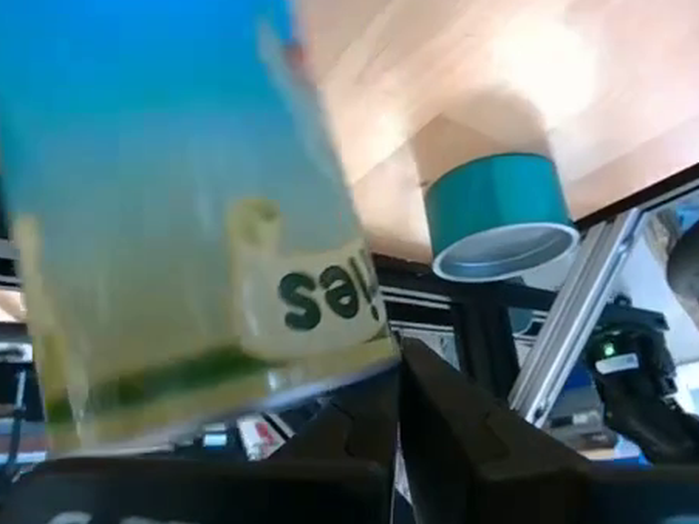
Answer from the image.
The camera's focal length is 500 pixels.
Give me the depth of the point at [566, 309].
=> approximately 29.9 cm
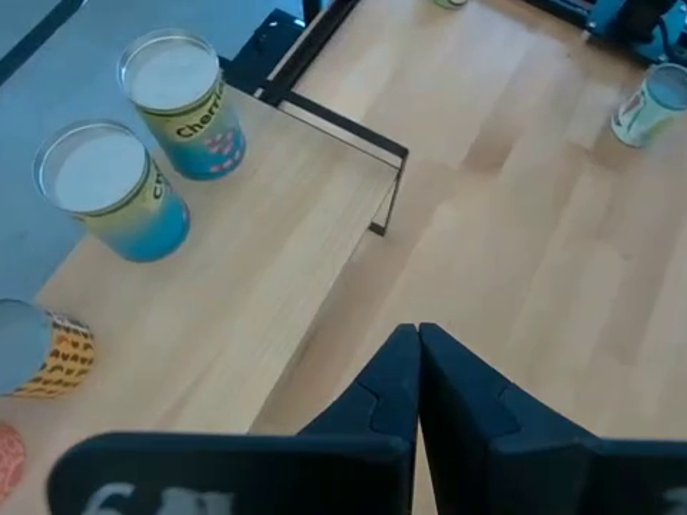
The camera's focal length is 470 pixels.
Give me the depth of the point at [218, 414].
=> approximately 34.5 cm
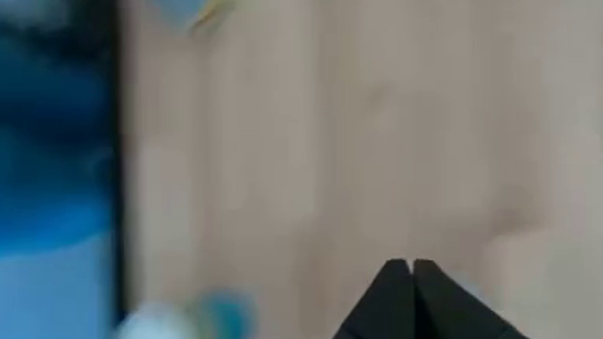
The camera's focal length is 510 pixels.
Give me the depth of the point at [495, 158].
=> approximately 38.8 cm
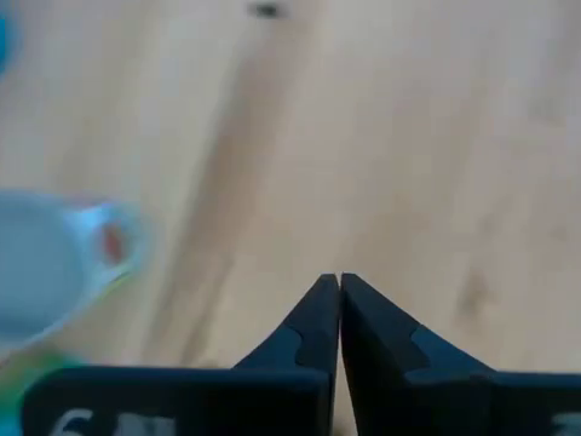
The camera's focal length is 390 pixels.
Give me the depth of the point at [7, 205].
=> approximately 16.2 cm
